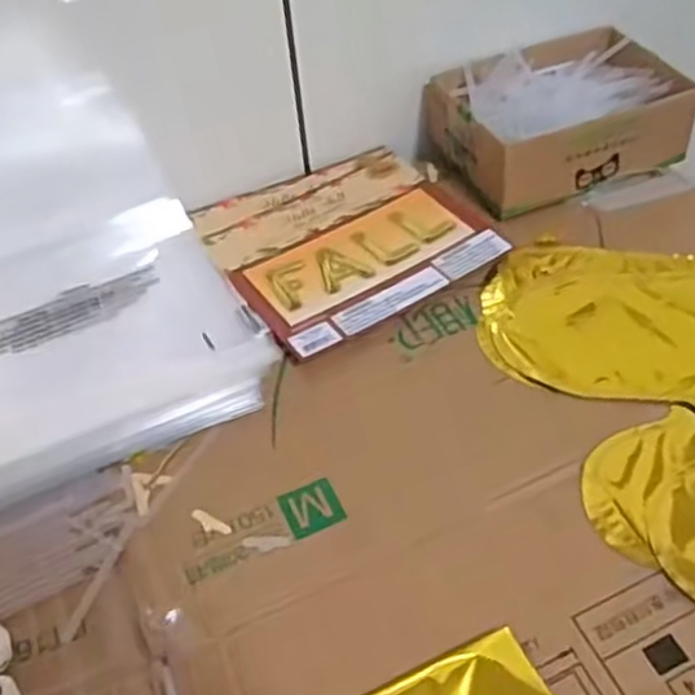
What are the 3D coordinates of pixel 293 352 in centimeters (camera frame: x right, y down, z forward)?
(-3.7, 0.3, 57.5)

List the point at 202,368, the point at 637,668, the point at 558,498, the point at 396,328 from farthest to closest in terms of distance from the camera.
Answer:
the point at 202,368
the point at 396,328
the point at 558,498
the point at 637,668

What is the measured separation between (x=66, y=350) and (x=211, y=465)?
0.23 m

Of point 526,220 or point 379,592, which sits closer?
point 379,592

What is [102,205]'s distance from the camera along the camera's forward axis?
0.65 m

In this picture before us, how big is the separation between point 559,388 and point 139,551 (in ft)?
0.94

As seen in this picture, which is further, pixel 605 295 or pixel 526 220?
pixel 526 220

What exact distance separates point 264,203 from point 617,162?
0.959 feet

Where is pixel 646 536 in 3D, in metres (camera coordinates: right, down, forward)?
(0.170, 0.107, 0.476)

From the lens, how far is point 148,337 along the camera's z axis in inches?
28.44

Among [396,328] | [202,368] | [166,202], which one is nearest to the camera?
[396,328]

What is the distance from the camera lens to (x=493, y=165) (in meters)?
0.65

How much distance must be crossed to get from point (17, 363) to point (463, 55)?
0.65m

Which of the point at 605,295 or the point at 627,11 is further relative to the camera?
the point at 627,11

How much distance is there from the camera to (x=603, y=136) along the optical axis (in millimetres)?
658

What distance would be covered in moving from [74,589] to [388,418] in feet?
0.70

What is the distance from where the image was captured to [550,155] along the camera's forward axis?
653 millimetres

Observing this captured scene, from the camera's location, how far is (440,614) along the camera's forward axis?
46.1 cm

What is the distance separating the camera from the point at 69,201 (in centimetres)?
64.4

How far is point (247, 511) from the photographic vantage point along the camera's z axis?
19.91 inches

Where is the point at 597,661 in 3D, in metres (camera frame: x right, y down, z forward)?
(0.129, 0.162, 0.436)

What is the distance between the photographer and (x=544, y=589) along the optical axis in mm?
459

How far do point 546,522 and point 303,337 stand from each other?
0.20 meters
